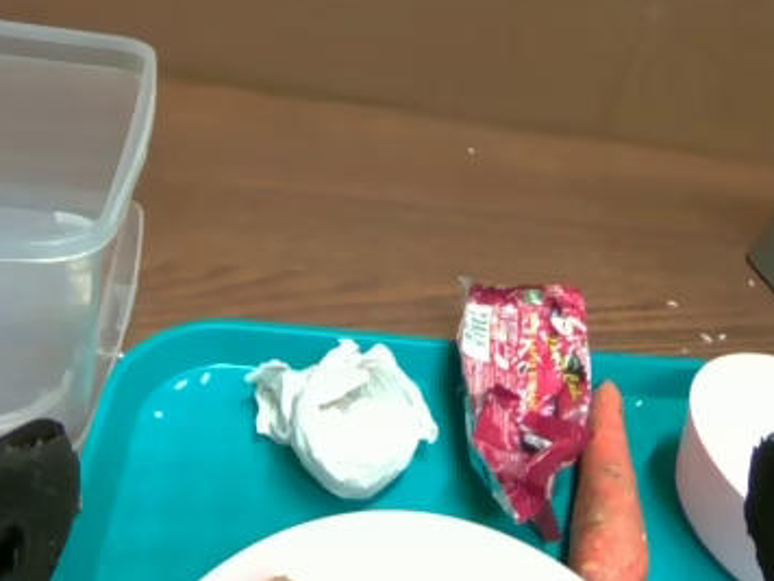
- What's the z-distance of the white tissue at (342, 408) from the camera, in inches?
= 11.1
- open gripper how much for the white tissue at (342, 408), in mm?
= 57
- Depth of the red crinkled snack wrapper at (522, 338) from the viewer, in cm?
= 34.3
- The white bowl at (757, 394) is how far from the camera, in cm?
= 33.8
